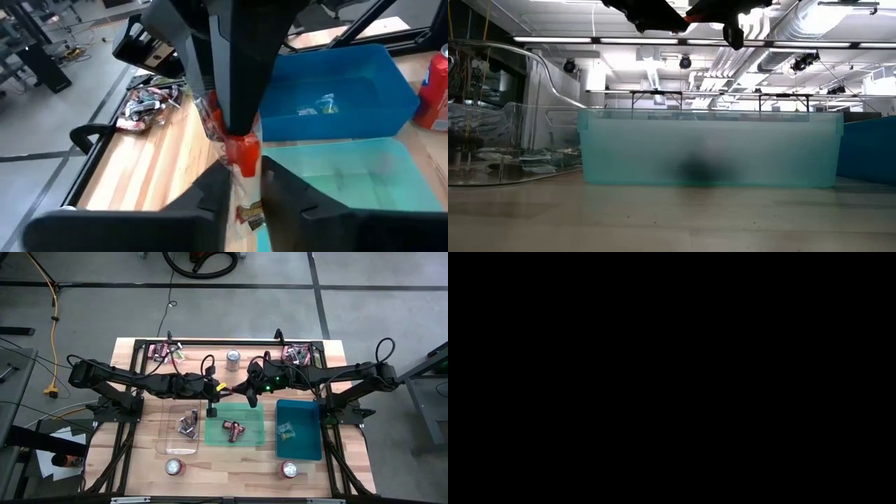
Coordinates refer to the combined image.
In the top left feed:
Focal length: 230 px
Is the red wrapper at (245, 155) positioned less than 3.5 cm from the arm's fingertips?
Yes
